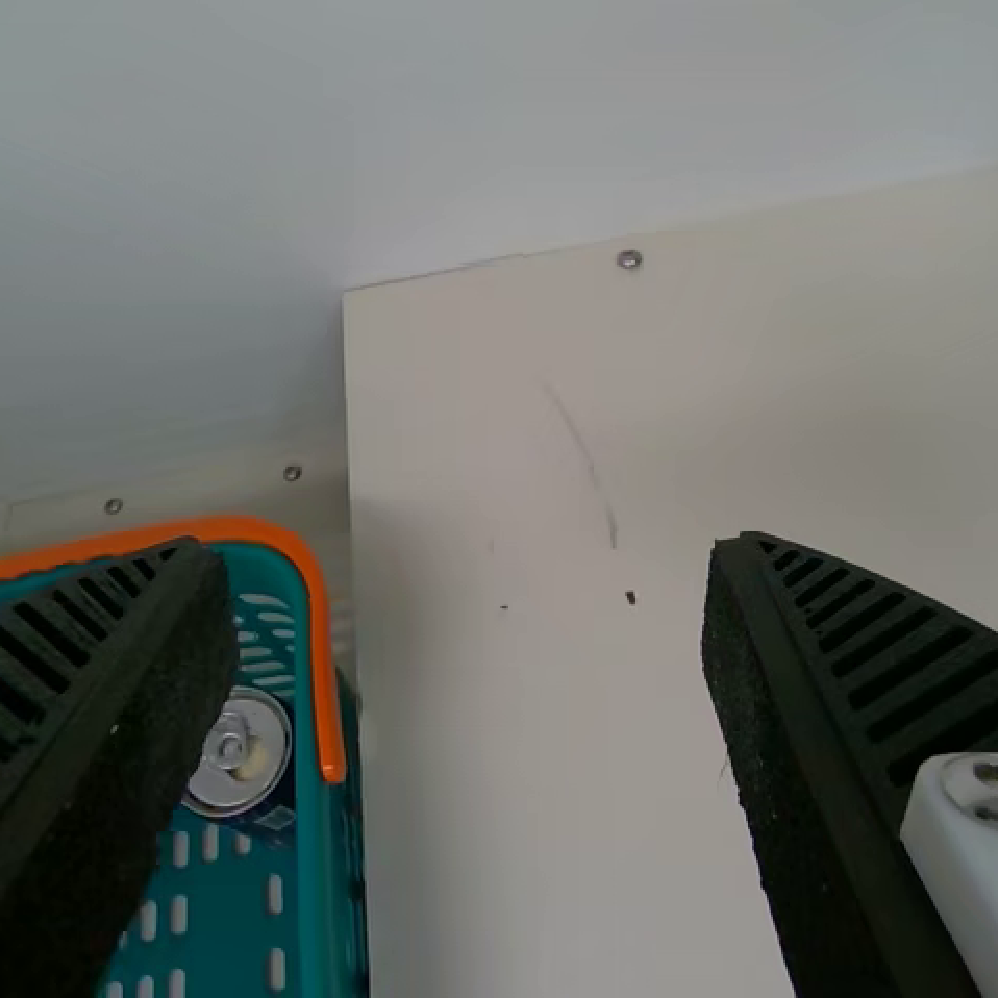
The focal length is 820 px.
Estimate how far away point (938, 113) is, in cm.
43.1
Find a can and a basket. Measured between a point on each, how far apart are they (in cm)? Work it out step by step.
Can: pixel (242, 784), depth: about 33.2 cm
Basket: pixel (242, 915), depth: about 44.7 cm
Gap across the image: about 12.3 cm
Depth gap = 44.7 - 33.2 = 11.5 cm
Distance = sqrt(gap across the image^2 + depth gap^2) = sqrt(12.3^2 + 11.5^2) = 16.8 cm
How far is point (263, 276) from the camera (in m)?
0.462
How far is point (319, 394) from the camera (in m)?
0.557
